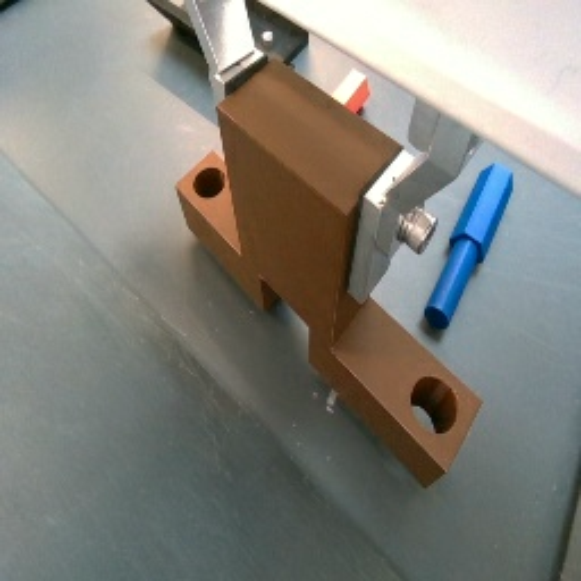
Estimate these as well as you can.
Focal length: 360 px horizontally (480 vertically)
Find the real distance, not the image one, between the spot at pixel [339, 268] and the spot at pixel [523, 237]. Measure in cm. 18.5 cm
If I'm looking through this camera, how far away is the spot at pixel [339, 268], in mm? 122 mm
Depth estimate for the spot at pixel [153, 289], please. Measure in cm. 22.7 cm
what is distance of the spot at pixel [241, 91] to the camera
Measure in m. 0.131 m
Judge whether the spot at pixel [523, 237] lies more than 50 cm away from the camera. No
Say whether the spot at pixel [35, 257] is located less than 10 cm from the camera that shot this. No
